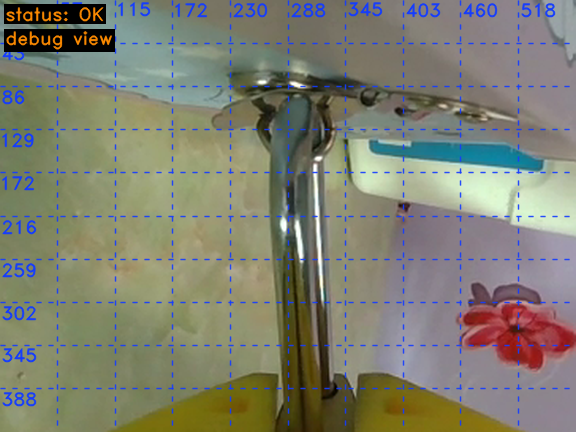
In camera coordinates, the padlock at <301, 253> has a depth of 72 millimetres.
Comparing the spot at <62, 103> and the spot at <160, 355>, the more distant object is the spot at <160, 355>.
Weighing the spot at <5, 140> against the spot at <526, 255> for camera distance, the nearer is the spot at <5, 140>.
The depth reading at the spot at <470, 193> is 378 millimetres.
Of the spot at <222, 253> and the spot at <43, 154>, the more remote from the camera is the spot at <222, 253>.
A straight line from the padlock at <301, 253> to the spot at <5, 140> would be 75 millimetres long.
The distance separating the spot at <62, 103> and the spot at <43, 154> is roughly 12 millimetres.
